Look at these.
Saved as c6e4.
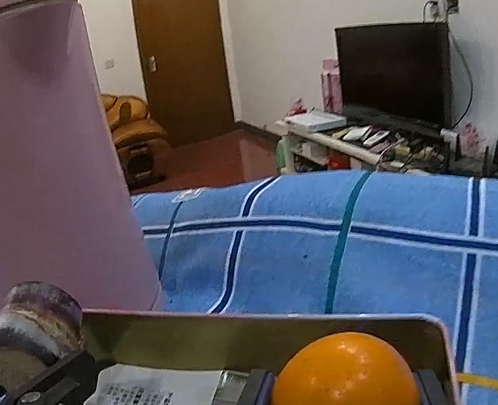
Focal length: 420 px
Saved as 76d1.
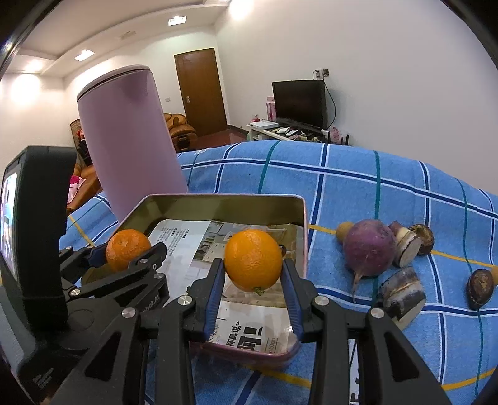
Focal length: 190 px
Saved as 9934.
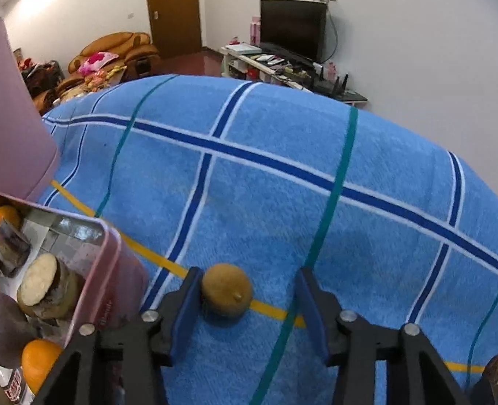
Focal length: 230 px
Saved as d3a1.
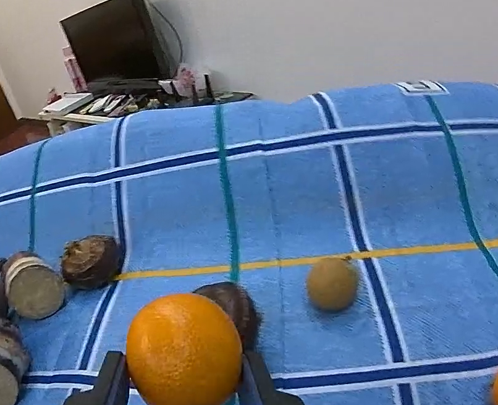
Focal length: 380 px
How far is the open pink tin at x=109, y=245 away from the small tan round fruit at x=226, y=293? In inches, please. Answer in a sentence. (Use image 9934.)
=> The distance of the open pink tin at x=109, y=245 from the small tan round fruit at x=226, y=293 is about 2.3 inches.
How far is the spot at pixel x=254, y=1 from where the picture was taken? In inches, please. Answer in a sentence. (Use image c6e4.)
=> Looking through the camera, the spot at pixel x=254, y=1 is about 134.2 inches away.
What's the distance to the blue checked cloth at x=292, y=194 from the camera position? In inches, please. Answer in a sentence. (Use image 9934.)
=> The image puts the blue checked cloth at x=292, y=194 at a depth of 4.7 inches.
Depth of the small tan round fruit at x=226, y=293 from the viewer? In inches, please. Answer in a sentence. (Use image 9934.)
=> The distance from the camera to the small tan round fruit at x=226, y=293 is 4.0 inches.
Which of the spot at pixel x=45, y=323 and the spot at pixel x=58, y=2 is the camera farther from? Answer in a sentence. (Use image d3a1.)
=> Out of the spot at pixel x=45, y=323 and the spot at pixel x=58, y=2, the one further from the camera is the spot at pixel x=58, y=2.
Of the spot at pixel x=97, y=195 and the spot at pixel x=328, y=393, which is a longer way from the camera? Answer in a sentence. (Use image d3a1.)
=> Of the spot at pixel x=97, y=195 and the spot at pixel x=328, y=393, the one farther from the camera is the spot at pixel x=97, y=195.
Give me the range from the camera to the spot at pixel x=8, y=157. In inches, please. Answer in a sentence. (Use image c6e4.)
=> From where the picture was taken, the spot at pixel x=8, y=157 is about 7.6 inches away.
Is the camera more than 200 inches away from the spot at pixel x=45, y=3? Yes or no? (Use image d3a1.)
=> no
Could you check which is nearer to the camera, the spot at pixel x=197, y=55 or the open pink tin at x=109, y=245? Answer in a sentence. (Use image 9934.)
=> Of the spot at pixel x=197, y=55 and the open pink tin at x=109, y=245, the lower depth value goes to the open pink tin at x=109, y=245.
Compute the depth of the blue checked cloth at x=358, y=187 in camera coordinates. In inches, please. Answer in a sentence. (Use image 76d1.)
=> The z-distance from the camera to the blue checked cloth at x=358, y=187 is 8.5 inches.
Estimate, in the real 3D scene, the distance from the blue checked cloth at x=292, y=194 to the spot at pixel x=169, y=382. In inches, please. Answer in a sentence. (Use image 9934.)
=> Measured point to point, the blue checked cloth at x=292, y=194 and the spot at pixel x=169, y=382 are 4.8 inches apart.
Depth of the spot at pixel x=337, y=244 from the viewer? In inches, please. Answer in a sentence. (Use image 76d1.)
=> The camera's distance to the spot at pixel x=337, y=244 comes out to 7.5 inches.
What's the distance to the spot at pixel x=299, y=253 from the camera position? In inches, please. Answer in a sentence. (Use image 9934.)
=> The camera is separated from the spot at pixel x=299, y=253 by 4.6 inches.
